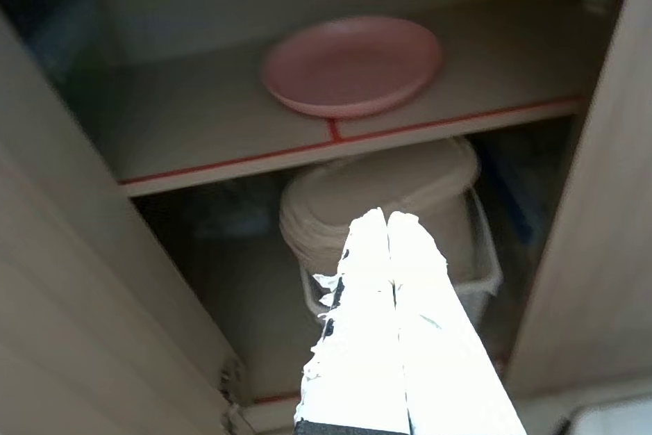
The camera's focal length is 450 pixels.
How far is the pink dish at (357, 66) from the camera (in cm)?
48.8
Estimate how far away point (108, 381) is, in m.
0.365
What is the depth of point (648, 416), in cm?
47.8
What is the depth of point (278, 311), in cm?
83.3
